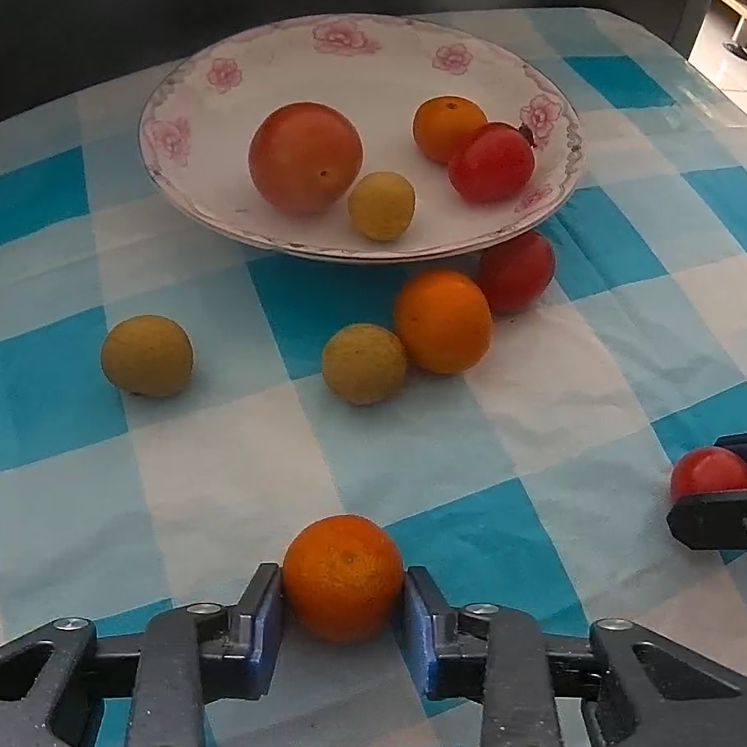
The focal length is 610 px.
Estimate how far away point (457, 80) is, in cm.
26.5
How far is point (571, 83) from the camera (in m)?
0.296
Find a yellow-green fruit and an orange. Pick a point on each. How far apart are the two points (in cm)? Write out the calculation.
Yellow-green fruit: pixel (145, 352), depth ≈ 18.3 cm
Orange: pixel (341, 570), depth ≈ 14.0 cm
Offset in the image plane ≈ 8.4 cm
Depth offset = 18.3 − 14.0 = 4.3 cm
Total distance = √(offset in the image plane² + depth offset²) = √(8.4² + 4.3²) = 9.4 cm
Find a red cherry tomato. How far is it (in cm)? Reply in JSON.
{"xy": [514, 274], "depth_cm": 20.6}
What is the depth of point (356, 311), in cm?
21.7
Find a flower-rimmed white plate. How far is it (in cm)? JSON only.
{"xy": [373, 66], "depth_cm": 27.1}
